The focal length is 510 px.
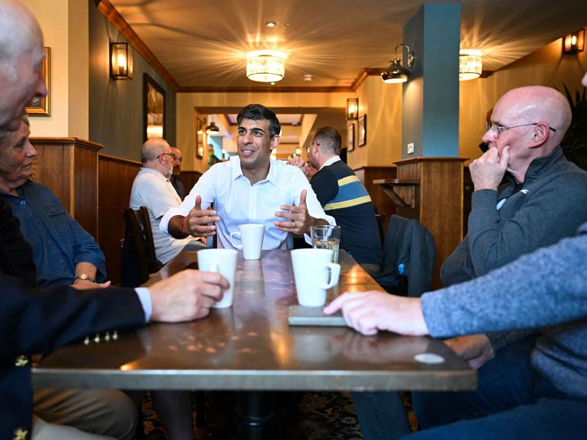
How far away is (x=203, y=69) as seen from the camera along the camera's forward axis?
8.71 m

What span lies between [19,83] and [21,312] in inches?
17.8

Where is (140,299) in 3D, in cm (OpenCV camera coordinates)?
(-29, 15, 97)

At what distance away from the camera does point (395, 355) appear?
32.9 inches

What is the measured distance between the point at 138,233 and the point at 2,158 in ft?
2.55

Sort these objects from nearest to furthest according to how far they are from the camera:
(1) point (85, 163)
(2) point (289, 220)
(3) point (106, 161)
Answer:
(2) point (289, 220)
(1) point (85, 163)
(3) point (106, 161)

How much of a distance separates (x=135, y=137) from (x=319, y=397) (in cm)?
514

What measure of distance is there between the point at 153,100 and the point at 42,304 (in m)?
7.60

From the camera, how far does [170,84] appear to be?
9.49 m

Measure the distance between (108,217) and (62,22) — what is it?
2.30 meters

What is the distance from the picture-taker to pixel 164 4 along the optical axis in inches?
218

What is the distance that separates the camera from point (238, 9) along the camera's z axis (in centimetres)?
576

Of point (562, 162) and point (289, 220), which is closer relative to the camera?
point (562, 162)

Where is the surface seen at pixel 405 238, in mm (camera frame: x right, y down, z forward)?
(574, 93, 2711)

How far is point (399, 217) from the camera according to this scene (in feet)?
9.68

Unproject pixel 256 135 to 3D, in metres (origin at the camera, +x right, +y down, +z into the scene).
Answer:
(-0.20, -0.45, 2.69)

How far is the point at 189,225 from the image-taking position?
2.03m

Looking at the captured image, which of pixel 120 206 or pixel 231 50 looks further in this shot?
pixel 231 50

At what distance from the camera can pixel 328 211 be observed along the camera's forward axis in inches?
140

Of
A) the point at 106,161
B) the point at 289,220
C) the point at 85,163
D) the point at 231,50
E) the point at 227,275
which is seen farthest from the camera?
the point at 231,50

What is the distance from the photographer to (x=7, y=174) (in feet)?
6.34

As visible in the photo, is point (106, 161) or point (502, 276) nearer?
point (502, 276)

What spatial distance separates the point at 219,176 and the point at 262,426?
5.77ft
